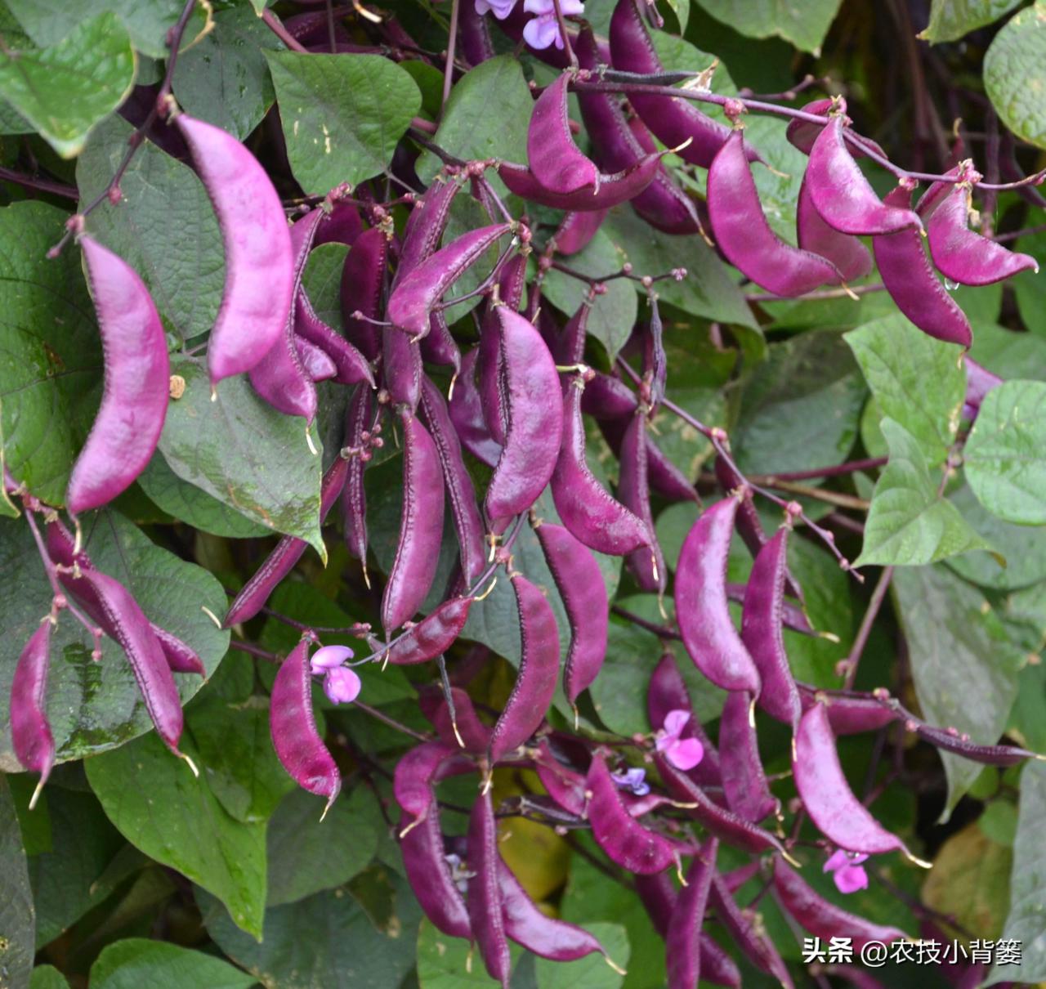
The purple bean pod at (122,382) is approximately 1.9cm in width.
